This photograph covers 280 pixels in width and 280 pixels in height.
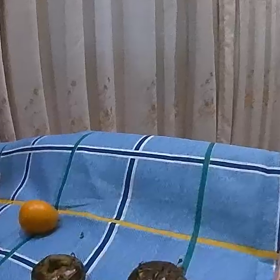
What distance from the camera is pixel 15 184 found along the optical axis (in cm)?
36.6

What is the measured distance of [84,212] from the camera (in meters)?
0.291

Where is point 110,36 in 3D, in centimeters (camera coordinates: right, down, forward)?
(-11.2, -39.9, 107.4)

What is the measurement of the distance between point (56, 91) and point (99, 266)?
32.81 inches

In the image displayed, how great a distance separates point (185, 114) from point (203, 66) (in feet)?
0.787

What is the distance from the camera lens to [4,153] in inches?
16.19

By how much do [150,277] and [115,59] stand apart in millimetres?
1102

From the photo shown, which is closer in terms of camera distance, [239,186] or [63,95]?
[239,186]

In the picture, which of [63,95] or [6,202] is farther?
[63,95]

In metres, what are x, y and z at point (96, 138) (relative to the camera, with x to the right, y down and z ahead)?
(-0.053, -0.002, 0.356)

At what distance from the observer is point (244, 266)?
0.695 ft

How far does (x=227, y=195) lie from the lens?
25.8 centimetres

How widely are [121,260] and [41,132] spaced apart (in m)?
0.816

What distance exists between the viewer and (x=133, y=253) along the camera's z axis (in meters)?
0.237

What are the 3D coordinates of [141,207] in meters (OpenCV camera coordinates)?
(0.001, 0.066, 0.282)

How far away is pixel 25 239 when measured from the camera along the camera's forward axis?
0.265 metres

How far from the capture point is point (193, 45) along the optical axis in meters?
1.243

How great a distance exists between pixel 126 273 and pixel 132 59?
1.029 meters

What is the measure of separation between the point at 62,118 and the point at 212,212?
828 millimetres

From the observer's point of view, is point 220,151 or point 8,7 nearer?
point 220,151

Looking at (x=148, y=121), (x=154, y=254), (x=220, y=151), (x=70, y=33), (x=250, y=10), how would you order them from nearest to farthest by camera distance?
1. (x=154, y=254)
2. (x=220, y=151)
3. (x=70, y=33)
4. (x=148, y=121)
5. (x=250, y=10)

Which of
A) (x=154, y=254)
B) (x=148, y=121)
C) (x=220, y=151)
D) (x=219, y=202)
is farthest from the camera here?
(x=148, y=121)

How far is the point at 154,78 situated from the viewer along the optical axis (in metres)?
1.175
